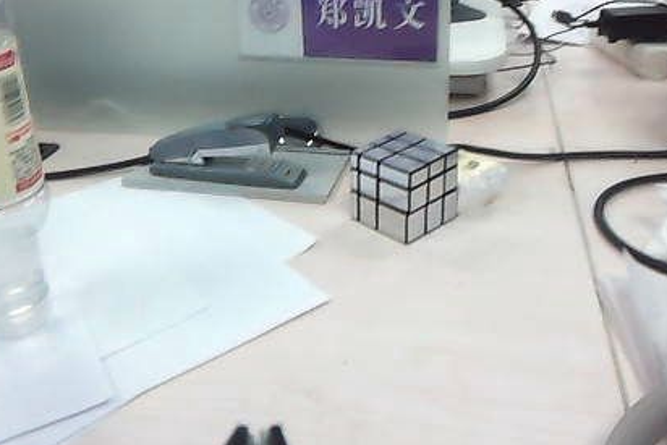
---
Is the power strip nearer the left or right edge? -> right
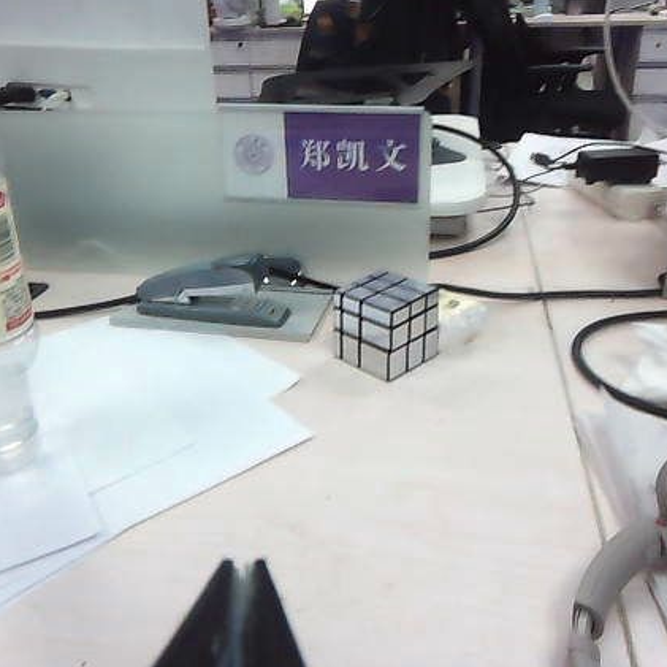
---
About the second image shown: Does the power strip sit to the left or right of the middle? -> right
